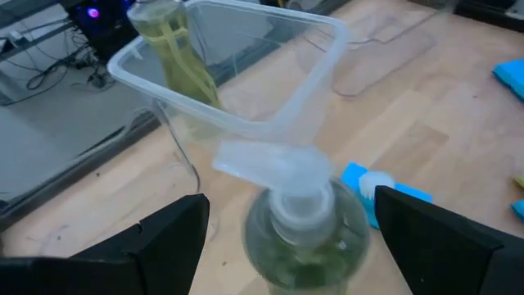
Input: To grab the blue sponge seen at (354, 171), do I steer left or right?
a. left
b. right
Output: b. right
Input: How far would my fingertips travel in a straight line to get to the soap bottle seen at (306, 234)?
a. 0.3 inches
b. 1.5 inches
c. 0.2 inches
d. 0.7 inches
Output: d. 0.7 inches
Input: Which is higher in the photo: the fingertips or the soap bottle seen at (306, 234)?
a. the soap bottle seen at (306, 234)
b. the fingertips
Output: b. the fingertips
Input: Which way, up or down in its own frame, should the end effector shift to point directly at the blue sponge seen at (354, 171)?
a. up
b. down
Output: b. down
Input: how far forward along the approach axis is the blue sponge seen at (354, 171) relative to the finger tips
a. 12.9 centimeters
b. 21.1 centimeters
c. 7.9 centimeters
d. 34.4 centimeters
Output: b. 21.1 centimeters
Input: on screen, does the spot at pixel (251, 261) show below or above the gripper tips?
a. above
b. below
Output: b. below
